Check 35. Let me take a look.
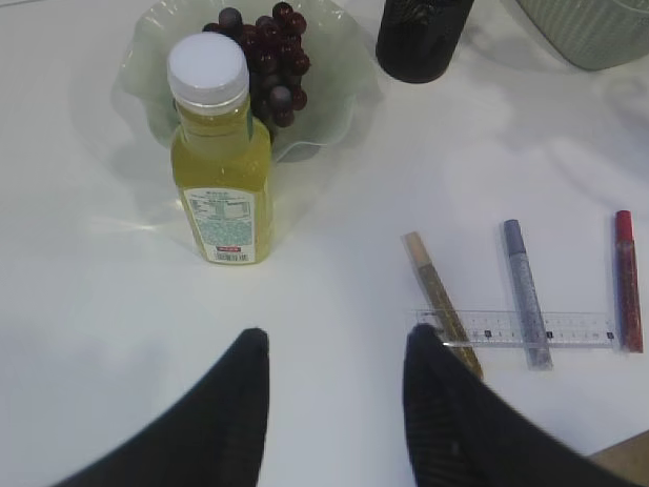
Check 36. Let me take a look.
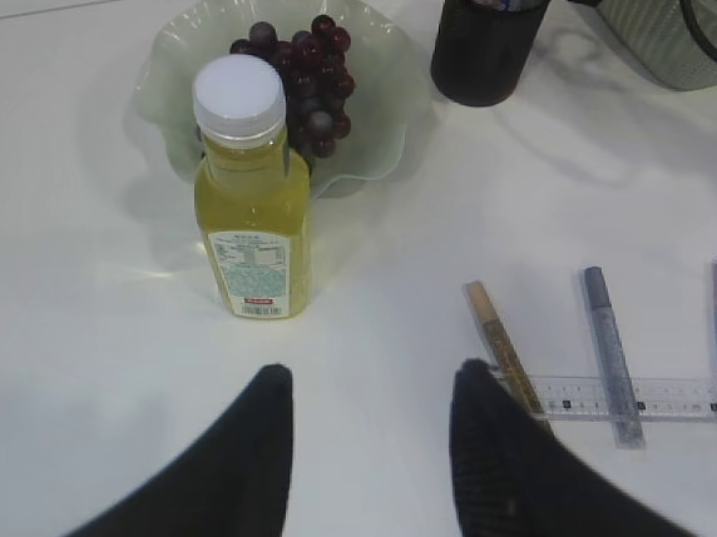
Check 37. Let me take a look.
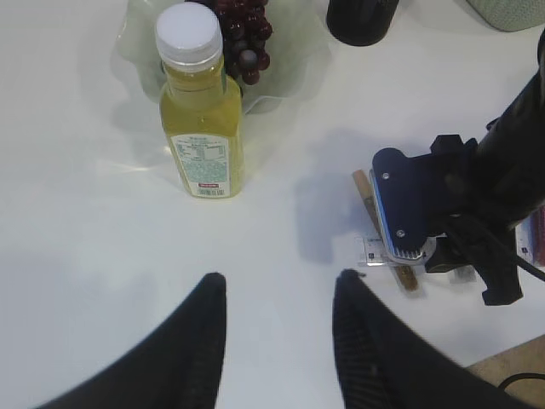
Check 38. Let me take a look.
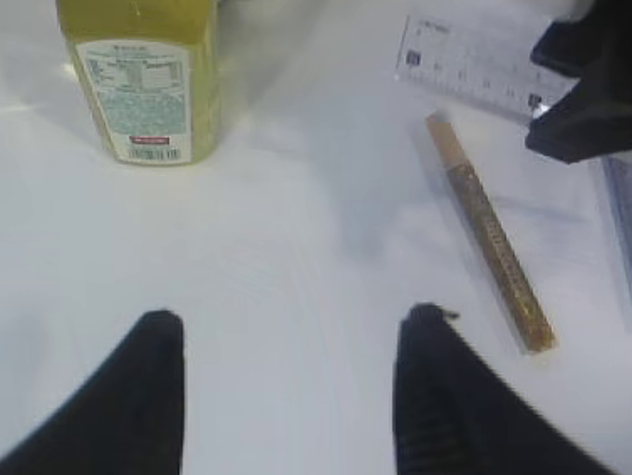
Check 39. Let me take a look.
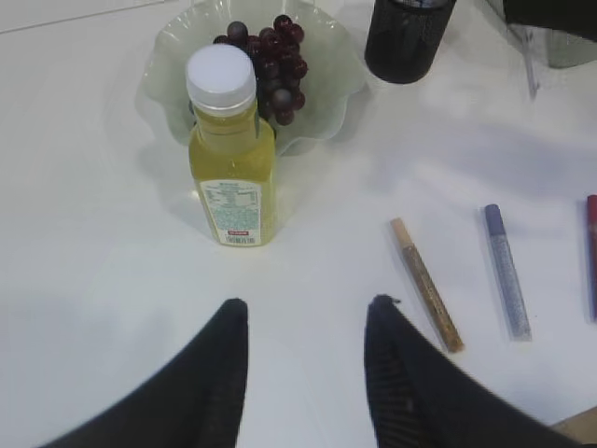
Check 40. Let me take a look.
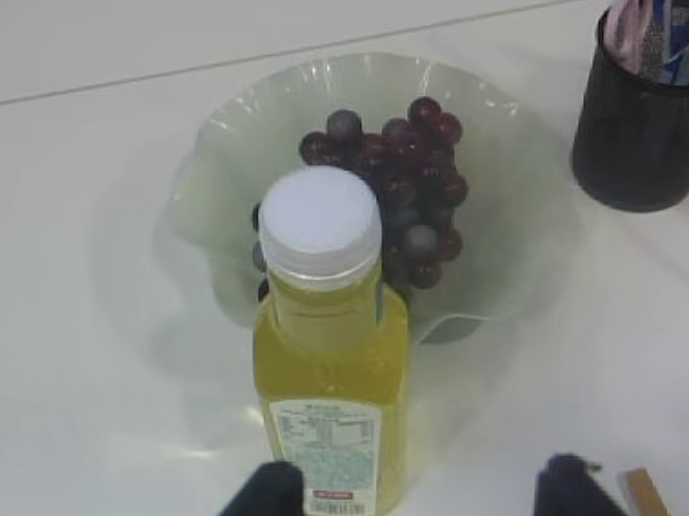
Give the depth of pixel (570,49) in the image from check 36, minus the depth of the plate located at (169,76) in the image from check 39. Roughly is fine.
11cm
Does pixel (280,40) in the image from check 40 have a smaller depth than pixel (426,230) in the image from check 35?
no
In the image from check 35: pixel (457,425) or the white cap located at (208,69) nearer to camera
pixel (457,425)
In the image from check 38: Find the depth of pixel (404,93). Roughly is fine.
45cm
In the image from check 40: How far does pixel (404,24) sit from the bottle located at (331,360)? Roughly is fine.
40cm
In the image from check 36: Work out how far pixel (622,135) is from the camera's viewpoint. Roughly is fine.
53cm
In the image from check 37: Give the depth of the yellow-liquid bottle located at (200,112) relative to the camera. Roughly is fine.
30cm
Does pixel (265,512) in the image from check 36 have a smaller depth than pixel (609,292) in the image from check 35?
yes
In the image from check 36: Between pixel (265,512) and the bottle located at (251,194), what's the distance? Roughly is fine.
23cm
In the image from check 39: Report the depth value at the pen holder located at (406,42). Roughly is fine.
48cm
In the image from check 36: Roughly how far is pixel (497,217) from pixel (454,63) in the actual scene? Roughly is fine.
14cm
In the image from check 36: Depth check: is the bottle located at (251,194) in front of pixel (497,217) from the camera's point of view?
yes
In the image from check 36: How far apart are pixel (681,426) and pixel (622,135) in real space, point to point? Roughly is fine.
25cm
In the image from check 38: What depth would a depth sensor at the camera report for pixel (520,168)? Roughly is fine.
44cm
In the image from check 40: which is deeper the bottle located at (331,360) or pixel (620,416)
pixel (620,416)
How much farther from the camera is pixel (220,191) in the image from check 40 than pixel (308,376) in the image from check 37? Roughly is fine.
16cm
